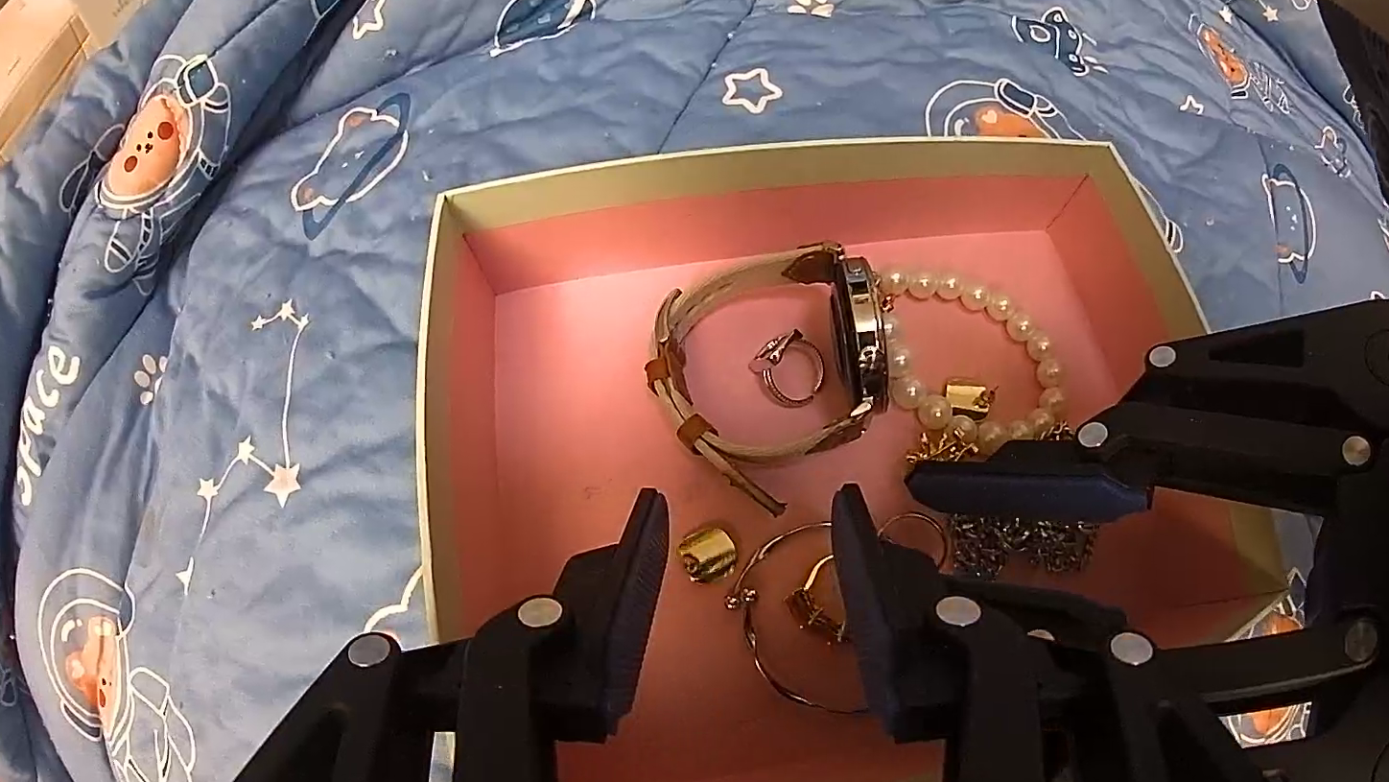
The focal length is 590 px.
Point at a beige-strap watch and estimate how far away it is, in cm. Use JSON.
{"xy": [814, 264], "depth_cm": 15.6}
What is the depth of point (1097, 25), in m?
0.263
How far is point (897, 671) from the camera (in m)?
0.073
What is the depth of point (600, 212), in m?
0.149
